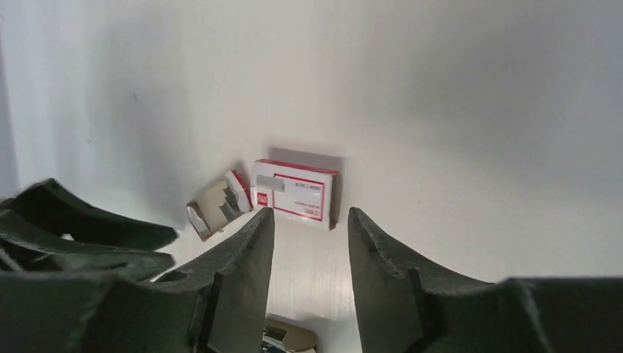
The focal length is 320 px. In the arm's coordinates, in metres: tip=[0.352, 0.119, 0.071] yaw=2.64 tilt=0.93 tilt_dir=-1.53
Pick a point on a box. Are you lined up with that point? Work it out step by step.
Box: at (297, 189)
Spot straight below the gripper: (371, 191)
Gap right in the image ≈ -0.048 m
Gap up in the image ≈ -0.001 m
Image right, in the arm's axes = (cos(yaw), sin(yaw)) = (cos(2.64), sin(2.64)) = (-0.877, 0.481)
Image up, in the arm's axes = (-sin(yaw), cos(yaw)) = (-0.481, -0.877)
Move = gap right · image right + gap up · image up = -0.048 · (-0.877, 0.481) + (-0.001) · (-0.481, -0.877) = (0.043, -0.022) m
Target = tip + move = (0.352, 0.119) + (0.043, -0.022) = (0.395, 0.097) m
Distance to move = √(0.043² + (-0.022)²) = 0.048 m
Lined up (within 0.02 m)? 0.048 ≥ 0.02, so no
